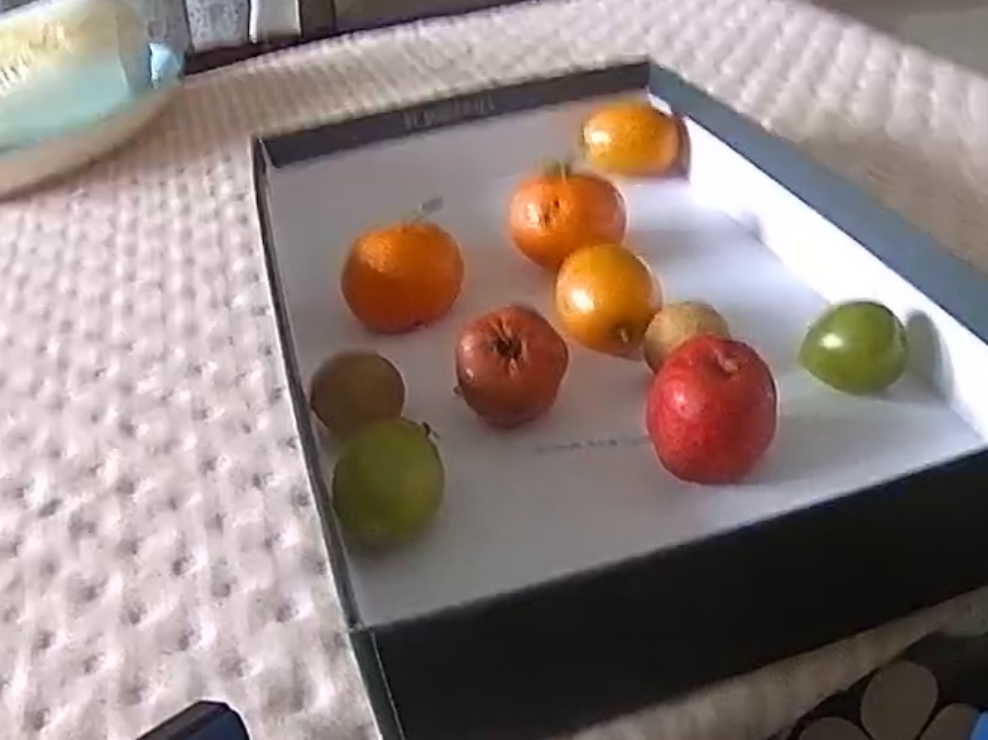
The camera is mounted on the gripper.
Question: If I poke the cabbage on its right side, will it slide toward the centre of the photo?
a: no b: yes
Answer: a

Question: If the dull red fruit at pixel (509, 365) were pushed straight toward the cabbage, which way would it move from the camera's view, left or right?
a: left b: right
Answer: a

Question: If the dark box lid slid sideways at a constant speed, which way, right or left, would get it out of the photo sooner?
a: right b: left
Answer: a

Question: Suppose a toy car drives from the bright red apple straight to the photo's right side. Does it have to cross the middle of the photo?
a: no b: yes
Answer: a

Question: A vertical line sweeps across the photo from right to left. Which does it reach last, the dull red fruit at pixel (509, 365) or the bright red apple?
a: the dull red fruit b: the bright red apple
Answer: a

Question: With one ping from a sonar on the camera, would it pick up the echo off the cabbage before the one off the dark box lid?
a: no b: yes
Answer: a

